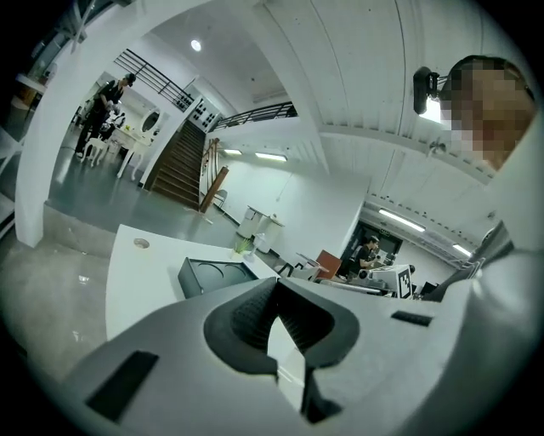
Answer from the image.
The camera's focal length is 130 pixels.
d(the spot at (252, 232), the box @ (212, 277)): 2.91 meters
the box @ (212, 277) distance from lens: 0.33 meters
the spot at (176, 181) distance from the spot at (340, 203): 3.88 meters
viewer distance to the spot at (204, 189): 3.70 meters
